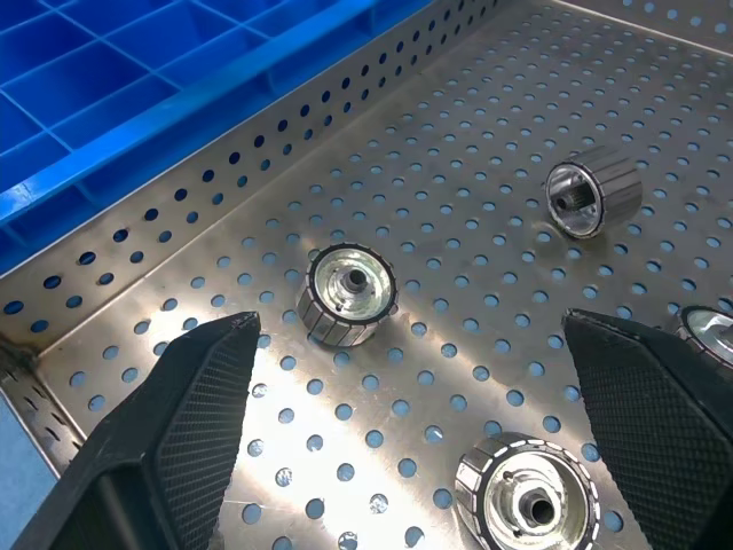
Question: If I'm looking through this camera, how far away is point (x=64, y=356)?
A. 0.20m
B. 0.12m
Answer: A

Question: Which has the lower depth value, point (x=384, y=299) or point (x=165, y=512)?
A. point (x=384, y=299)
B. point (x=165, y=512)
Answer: B

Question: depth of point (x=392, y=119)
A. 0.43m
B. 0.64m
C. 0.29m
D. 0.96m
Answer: C

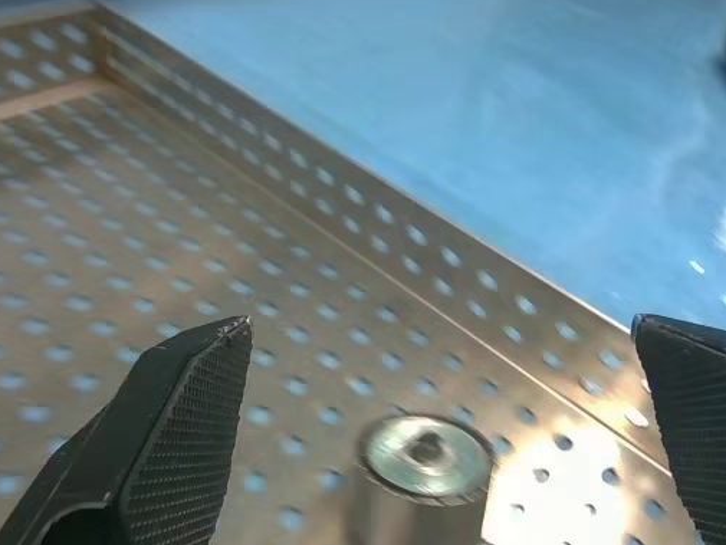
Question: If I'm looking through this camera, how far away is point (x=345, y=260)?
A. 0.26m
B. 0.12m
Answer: A

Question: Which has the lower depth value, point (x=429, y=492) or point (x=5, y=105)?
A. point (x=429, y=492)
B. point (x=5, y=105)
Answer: A

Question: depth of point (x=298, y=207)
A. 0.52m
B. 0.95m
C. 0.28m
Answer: C

